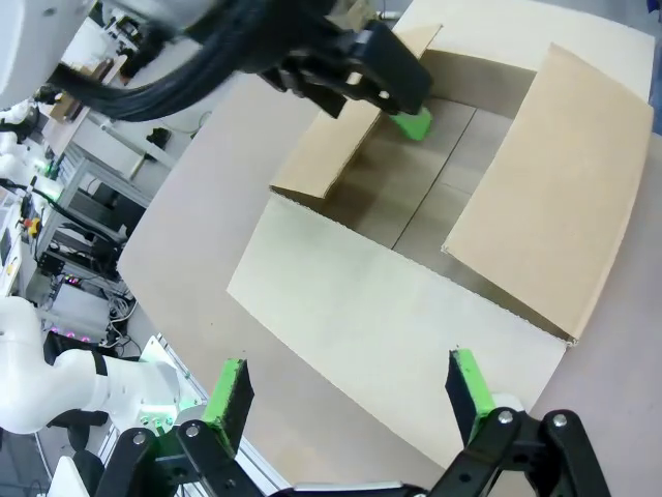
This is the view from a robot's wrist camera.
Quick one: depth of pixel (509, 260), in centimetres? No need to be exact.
Looks like 25 centimetres.

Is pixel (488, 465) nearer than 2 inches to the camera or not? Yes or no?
No

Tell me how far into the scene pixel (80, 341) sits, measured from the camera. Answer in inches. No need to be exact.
The depth is 71 inches.

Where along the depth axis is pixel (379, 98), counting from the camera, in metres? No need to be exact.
Depth: 0.22 metres.

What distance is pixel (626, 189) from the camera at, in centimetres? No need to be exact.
The depth is 23 centimetres.

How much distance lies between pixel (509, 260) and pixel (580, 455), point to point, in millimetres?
They're about 191 millimetres apart.

